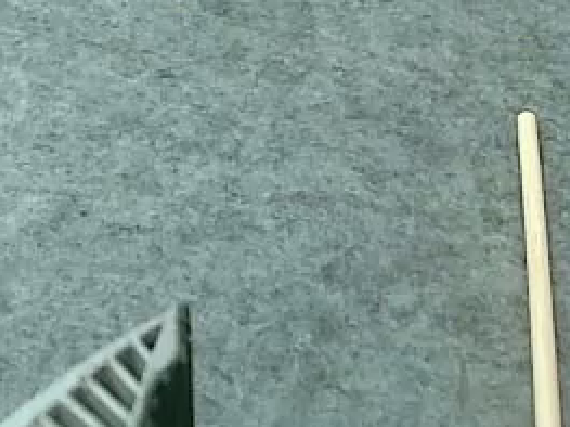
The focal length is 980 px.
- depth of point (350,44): 12.2 in.
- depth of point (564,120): 11.7 in.
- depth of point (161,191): 10.2 in.
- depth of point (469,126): 11.4 in.
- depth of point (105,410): 4.2 in.
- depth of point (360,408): 8.9 in.
